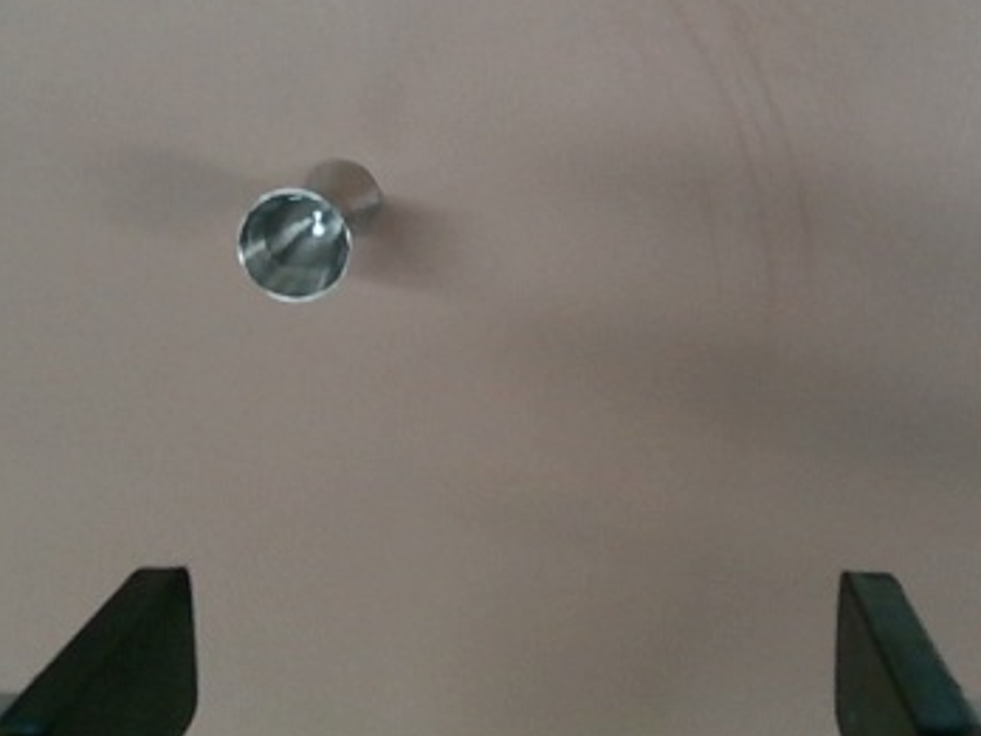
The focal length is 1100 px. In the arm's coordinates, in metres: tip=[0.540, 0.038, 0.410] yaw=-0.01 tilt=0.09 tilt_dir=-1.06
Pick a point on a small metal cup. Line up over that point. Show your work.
Small metal cup: pixel (297, 238)
Where the gripper would land: (527, 209)
Offset right in the image ≈ -0.098 m
Offset up in the image ≈ 0.006 m (measured parallel to the ground, though from here the point appears below the landing spot)
Image right, in the arm's axes = (cos(yaw), sin(yaw)) = (cos(-0.01), sin(-0.01)) = (1.000, -0.010)
Image up, in the arm's axes = (-sin(yaw), cos(yaw)) = (0.010, 1.000)
Move = offset right × image right + offset up × image up = -0.098 × (1.000, -0.010) + 0.006 × (0.010, 1.000) = (-0.098, 0.007) m
Target = tip + move = (0.540, 0.038) + (-0.098, 0.007) = (0.442, 0.045) m
Length of the move = √((-0.098)² + 0.007²) = 0.098 m
Lined up before the move (within 0.02 m)? 0.098 ≥ 0.02, so no
